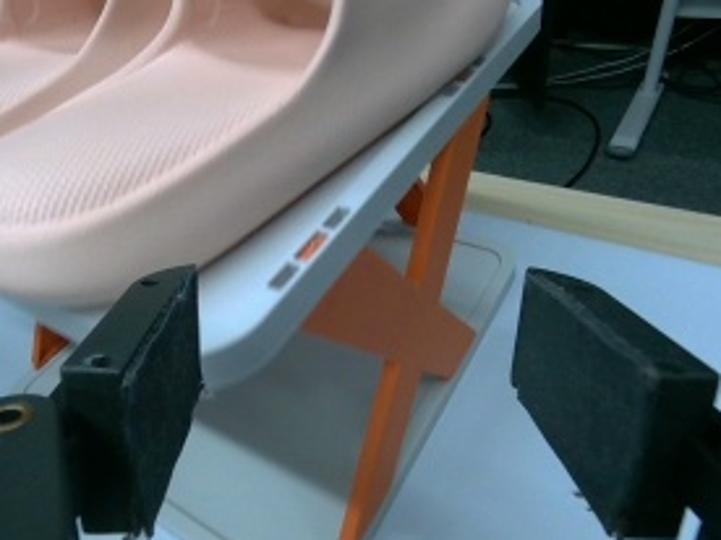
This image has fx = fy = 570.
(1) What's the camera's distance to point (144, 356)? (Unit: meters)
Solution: Looks like 0.069 meters.
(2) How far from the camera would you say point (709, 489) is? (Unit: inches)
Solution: That's 2.7 inches.
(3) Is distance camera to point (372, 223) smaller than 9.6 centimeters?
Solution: No.
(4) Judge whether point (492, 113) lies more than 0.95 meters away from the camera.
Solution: Yes.
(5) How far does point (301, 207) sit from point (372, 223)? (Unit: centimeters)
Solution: It's about 2.2 centimeters.
